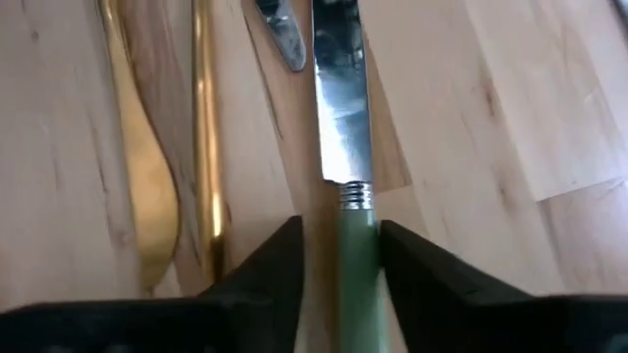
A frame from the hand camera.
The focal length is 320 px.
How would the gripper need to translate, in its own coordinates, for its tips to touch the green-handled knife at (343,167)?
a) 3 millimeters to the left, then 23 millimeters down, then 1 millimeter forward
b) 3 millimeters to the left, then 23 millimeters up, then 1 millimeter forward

b) 3 millimeters to the left, then 23 millimeters up, then 1 millimeter forward

